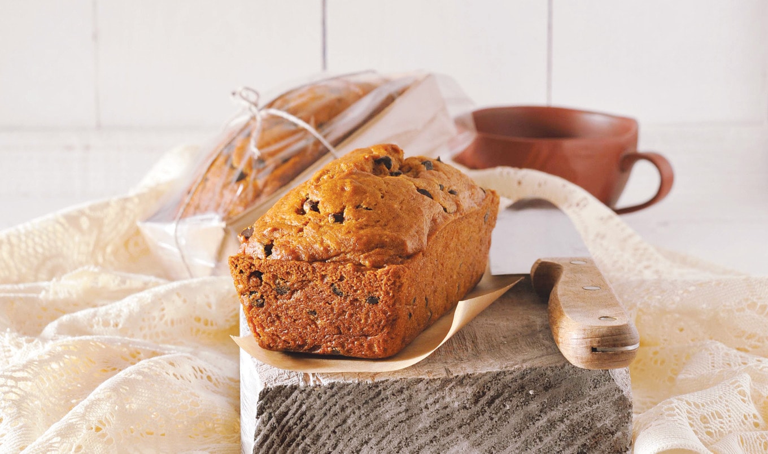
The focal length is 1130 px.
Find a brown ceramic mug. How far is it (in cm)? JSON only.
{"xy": [564, 147], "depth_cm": 74.8}
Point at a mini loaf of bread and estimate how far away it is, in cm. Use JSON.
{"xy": [363, 253], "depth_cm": 47.4}
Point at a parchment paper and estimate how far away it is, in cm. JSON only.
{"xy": [407, 353], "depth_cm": 48.0}
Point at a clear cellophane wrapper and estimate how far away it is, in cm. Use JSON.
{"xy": [291, 157], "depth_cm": 66.9}
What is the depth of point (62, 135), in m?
0.976
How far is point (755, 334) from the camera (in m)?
0.565
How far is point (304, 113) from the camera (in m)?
0.689
